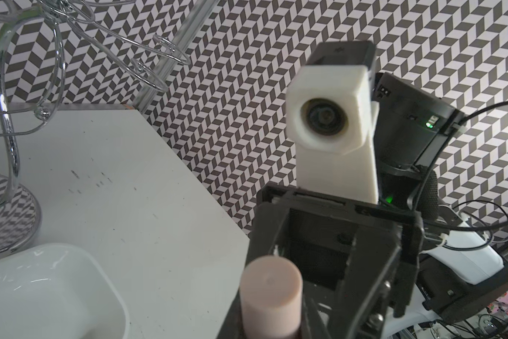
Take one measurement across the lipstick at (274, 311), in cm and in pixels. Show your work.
Real size ≈ 1.8 cm
Opposite edges: (241, 311), (301, 311)
Size in the image = 301 - 241 = 60 px
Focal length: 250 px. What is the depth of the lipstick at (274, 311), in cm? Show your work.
Depth = focal length * real size / size in the image = 250 * 1.8 / 60 = 7.5 cm
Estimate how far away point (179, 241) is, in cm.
57.2
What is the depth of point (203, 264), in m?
0.580
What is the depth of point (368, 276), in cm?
11.5
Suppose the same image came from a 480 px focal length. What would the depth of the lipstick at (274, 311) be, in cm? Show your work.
Depth = focal length * real size / size in the image = 480 * 1.8 / 60 = 14.4 cm
